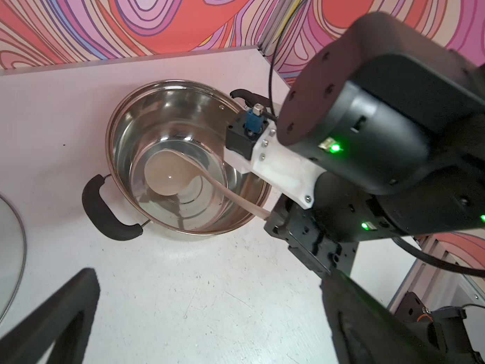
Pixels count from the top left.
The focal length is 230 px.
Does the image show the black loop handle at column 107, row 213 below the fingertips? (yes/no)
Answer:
No.
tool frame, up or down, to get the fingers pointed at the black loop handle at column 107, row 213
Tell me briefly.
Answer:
Shift down.
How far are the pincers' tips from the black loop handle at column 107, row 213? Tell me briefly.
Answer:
I estimate 20.8 centimeters.
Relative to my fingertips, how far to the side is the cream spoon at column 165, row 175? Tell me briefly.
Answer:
That's 7.6 centimeters to the left.
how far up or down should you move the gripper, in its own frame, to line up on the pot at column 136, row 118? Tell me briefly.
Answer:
Shift 4.3 centimeters down.
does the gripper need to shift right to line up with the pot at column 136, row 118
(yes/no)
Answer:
No
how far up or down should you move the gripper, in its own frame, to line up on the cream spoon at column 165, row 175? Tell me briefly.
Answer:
Move 12.1 centimeters down.
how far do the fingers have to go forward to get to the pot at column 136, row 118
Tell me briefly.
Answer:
30.4 centimeters from the fingertips.
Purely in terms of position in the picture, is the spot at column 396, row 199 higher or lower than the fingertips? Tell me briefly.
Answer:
In the picture, the spot at column 396, row 199 appears higher than the fingertips.
